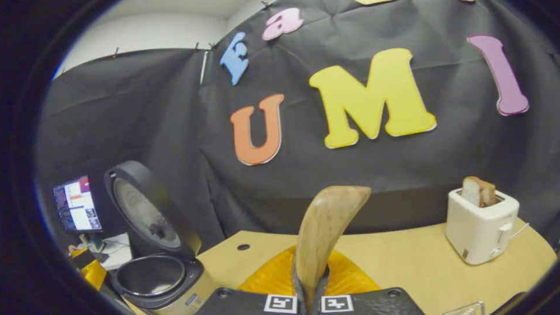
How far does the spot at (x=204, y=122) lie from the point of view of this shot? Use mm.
Roughly 1138 mm.
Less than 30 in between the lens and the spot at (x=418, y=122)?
yes
